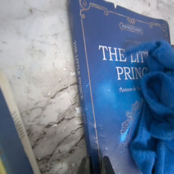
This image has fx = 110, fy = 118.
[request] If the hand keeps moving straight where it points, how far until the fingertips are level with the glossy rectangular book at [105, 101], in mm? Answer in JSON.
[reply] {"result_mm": 28}
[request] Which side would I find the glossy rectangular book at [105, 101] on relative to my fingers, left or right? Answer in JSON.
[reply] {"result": "right"}
